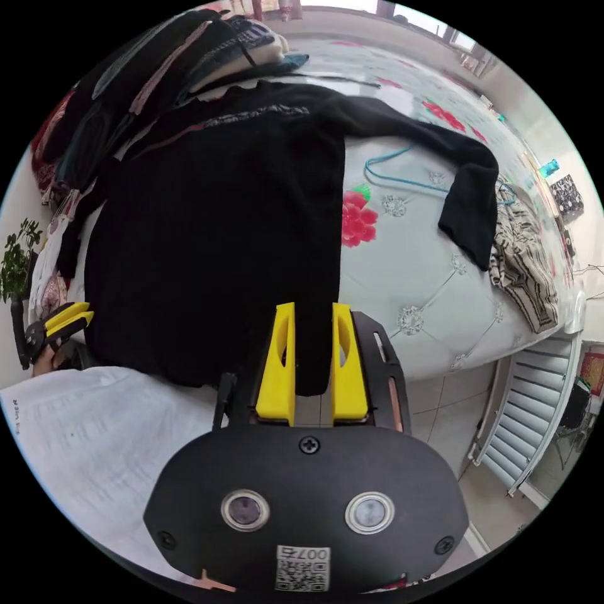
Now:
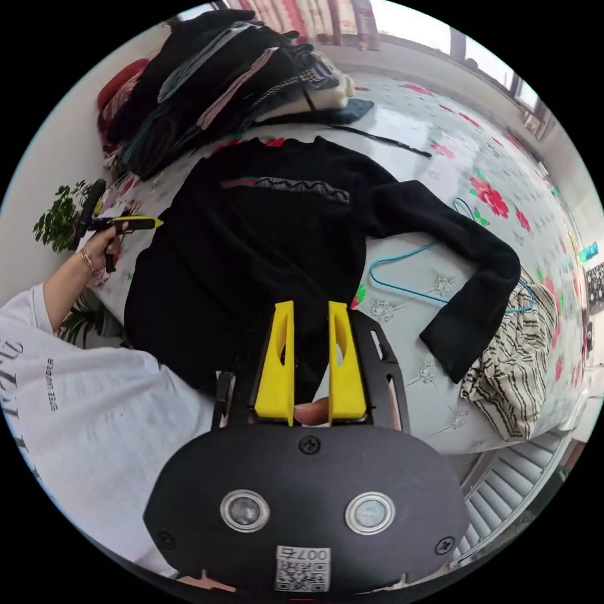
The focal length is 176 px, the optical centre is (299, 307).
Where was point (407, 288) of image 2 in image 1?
[406, 182]
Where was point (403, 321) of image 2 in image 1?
[419, 212]
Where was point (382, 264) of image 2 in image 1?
[375, 163]
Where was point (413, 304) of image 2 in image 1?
[420, 197]
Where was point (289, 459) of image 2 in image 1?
on the gripper
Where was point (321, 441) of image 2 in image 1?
on the gripper
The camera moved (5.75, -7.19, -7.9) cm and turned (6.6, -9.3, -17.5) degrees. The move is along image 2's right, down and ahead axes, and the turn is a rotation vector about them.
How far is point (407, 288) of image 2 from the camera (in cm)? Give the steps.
Match in image 1: (406, 182)
Lens distortion: too large to triangulate
Depth ≈ 25.6 cm
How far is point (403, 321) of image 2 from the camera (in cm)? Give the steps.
Match in image 1: (419, 212)
Lens distortion: too large to triangulate
Depth ≈ 24.9 cm
